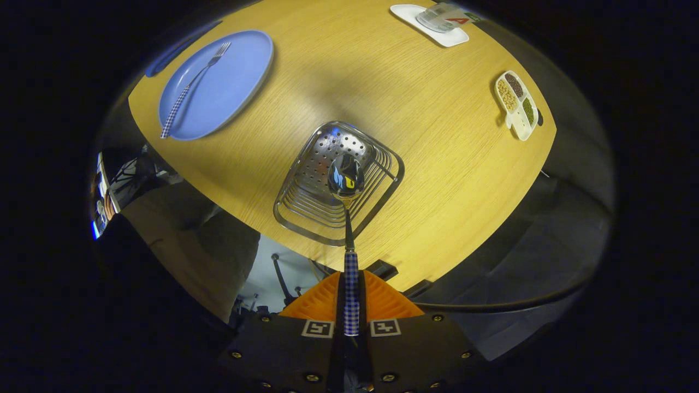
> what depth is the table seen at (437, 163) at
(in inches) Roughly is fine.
9 inches
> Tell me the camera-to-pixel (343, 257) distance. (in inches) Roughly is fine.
12 inches
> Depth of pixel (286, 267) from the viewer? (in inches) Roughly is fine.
46 inches
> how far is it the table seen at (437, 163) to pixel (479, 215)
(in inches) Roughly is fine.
7 inches
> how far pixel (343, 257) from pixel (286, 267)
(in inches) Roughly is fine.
42 inches
